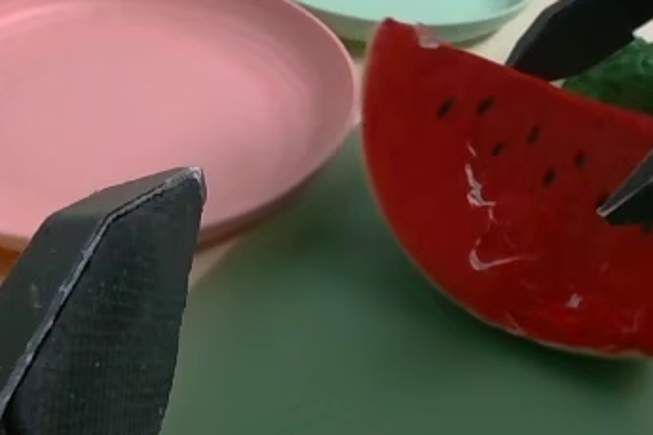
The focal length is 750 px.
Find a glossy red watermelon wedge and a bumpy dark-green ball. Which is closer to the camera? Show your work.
Glossy red watermelon wedge: at (549, 223), depth ≈ 23.0 cm
Bumpy dark-green ball: at (638, 78), depth ≈ 30.1 cm
Depths: 23.0 < 30.1
Closer: glossy red watermelon wedge
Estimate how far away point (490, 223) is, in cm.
23.8
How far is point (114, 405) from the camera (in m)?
0.072
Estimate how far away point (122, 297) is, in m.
0.076
